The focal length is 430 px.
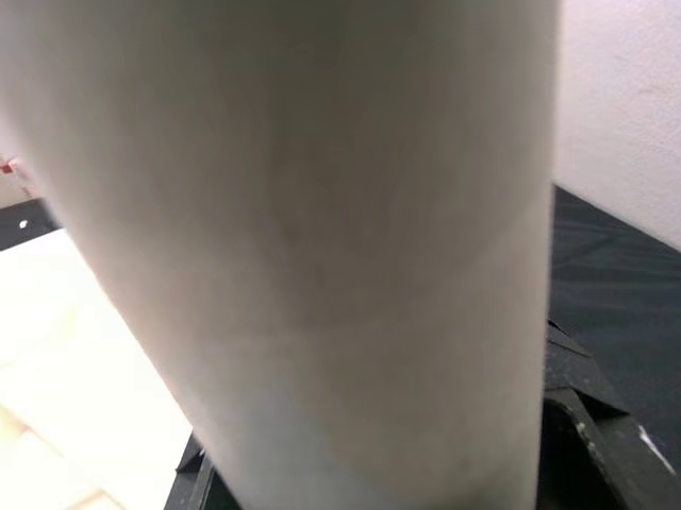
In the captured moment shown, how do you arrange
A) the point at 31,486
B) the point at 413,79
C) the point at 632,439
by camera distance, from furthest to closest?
the point at 31,486 > the point at 632,439 > the point at 413,79

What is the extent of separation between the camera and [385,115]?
0.130ft

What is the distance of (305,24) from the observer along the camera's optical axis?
1.43 inches

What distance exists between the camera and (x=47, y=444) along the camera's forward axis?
0.187 m

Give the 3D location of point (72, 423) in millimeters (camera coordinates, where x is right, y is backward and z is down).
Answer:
(-122, -196, 80)

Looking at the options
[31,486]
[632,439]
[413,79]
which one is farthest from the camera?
[31,486]

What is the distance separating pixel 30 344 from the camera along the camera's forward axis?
0.774 feet

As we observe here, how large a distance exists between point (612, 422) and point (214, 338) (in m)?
0.057

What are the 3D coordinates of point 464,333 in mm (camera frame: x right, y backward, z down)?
(14, -50, 10)

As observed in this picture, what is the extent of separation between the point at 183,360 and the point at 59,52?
1.37 inches

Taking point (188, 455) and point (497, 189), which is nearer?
point (497, 189)

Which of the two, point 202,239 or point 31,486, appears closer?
point 202,239

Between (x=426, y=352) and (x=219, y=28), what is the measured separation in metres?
0.039

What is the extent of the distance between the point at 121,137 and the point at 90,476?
0.190m

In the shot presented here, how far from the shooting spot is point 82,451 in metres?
0.185

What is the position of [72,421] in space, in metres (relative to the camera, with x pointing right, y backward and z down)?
(-0.123, -0.197, 0.080)

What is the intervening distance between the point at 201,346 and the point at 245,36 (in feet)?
0.110

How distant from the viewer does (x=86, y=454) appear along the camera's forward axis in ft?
0.602

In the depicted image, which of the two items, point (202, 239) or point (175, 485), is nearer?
point (202, 239)

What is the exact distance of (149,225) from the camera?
4.4 centimetres

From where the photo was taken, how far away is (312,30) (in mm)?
36

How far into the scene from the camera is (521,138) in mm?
46
